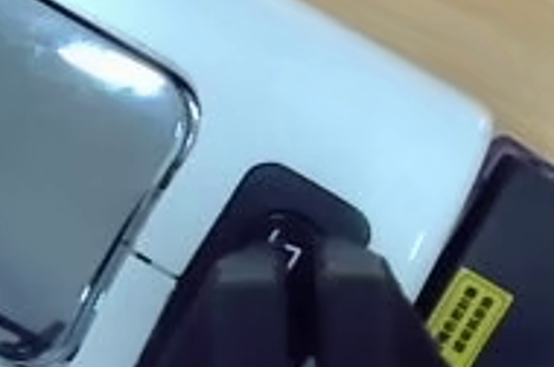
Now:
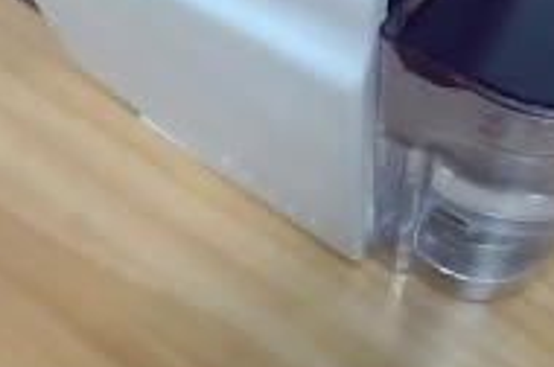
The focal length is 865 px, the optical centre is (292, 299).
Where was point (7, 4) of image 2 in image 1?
out of view
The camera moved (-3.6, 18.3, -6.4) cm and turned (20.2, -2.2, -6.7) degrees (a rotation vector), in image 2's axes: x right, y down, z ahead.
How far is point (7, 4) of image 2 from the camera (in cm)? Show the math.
In image 1: out of view, so can't triangulate
Estimated depth ≈ 43.3 cm
